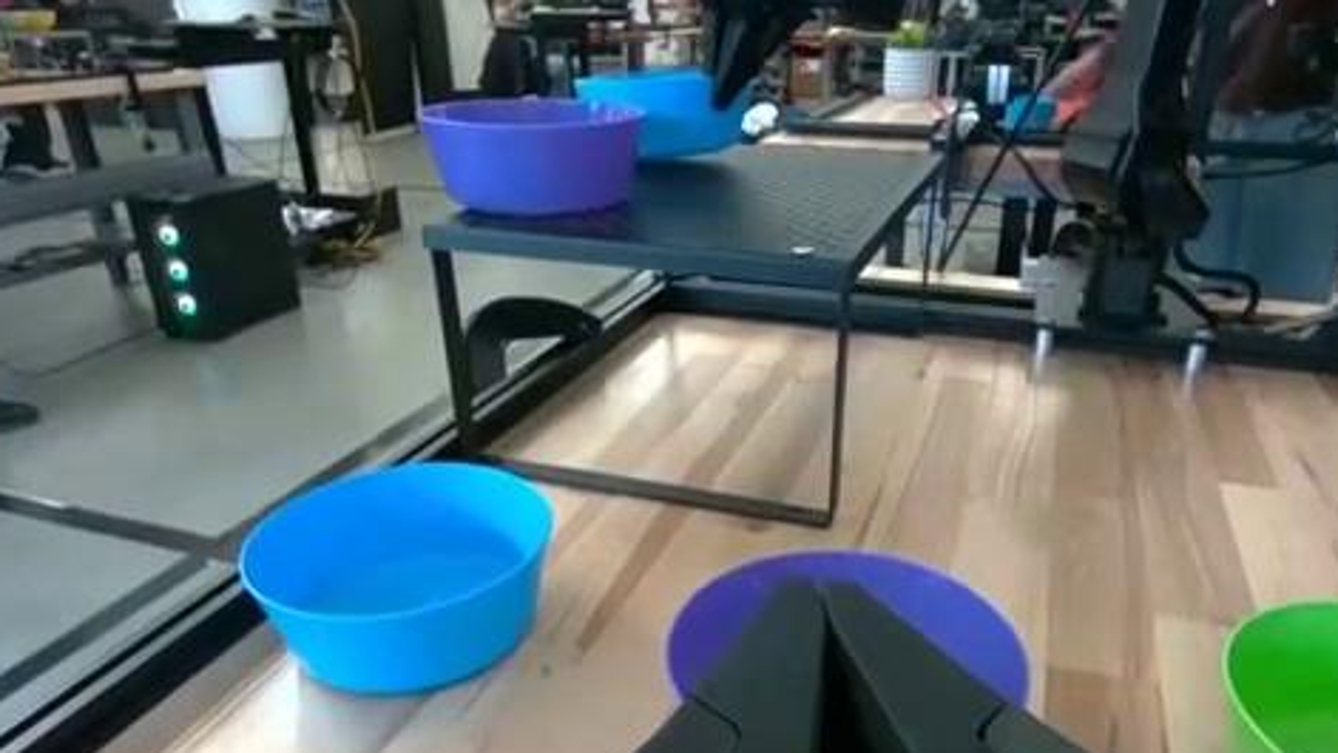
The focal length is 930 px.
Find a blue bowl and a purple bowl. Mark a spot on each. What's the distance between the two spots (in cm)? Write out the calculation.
Blue bowl: at (390, 564), depth ≈ 40.4 cm
Purple bowl: at (535, 160), depth ≈ 44.0 cm
Offset across the image ≈ 19.8 cm
Depth offset = 44.0 - 40.4 = 3.6 cm
Straight-line distance = √(offset across the image² + depth offset²) = √(19.8² + 3.6²) = 20.1 cm
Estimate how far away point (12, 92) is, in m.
1.95
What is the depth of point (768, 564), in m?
0.34
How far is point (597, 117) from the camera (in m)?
0.50
